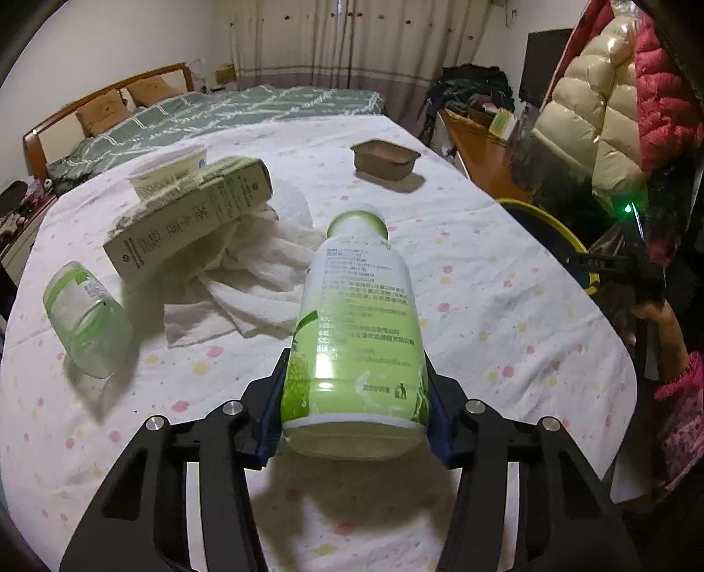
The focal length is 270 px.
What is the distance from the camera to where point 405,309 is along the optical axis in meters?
0.106

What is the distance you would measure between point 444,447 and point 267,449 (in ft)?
0.170

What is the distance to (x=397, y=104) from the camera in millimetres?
2391

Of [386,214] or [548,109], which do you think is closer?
[386,214]

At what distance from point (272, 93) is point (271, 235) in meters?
2.095

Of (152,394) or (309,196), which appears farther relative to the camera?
(309,196)

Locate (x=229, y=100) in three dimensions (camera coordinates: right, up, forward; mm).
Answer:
(-897, 1407, 1504)

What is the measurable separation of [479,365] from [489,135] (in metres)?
1.792

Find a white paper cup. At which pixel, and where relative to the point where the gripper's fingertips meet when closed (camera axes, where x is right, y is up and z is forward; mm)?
(170, 174), offset (-156, 135, 52)

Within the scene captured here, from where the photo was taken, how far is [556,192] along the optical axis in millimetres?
599

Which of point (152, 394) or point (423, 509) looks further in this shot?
point (152, 394)

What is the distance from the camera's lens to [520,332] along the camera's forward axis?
0.535 feet

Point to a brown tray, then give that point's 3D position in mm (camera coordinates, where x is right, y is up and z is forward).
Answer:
[385,159], at (39, 142, 269)

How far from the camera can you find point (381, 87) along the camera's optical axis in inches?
90.26

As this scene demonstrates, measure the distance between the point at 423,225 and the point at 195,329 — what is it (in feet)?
0.660

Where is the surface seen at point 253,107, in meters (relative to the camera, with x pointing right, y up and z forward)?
(-0.587, 1.111, 1.303)

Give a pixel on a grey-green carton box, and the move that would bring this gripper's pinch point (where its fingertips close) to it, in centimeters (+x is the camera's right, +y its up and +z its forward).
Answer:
[189, 220], offset (-9.9, 7.8, 1.3)

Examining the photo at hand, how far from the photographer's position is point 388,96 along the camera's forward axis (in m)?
2.348

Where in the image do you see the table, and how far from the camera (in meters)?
(506, 308), 0.177 meters

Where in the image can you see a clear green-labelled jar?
(86, 319)

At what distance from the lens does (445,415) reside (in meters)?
0.073

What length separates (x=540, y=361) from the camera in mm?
148
